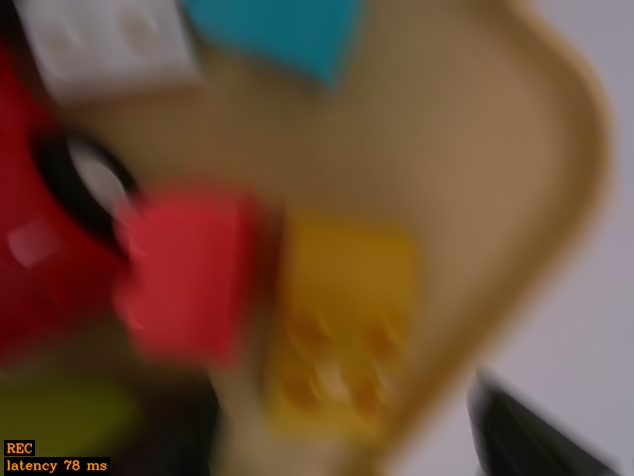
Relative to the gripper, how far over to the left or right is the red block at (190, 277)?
It comes to 3.1 centimetres to the left.
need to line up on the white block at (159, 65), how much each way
4.1 centimetres to the left and 7.1 centimetres up, then it's aligned.
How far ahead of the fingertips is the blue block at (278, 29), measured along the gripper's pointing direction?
Something like 1.5 centimetres.
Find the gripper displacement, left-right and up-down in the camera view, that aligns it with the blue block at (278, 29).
1.3 centimetres to the left and 7.7 centimetres up to line up with the blue block at (278, 29).
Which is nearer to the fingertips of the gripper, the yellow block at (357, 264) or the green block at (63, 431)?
The yellow block.
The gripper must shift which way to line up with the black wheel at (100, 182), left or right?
left
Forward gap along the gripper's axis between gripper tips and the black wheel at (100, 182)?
The black wheel at (100, 182) is 1.4 centimetres ahead.
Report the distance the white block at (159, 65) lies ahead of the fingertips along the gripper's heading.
Close to 2.8 centimetres.
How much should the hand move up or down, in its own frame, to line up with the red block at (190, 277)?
Offset is 3.4 centimetres up.
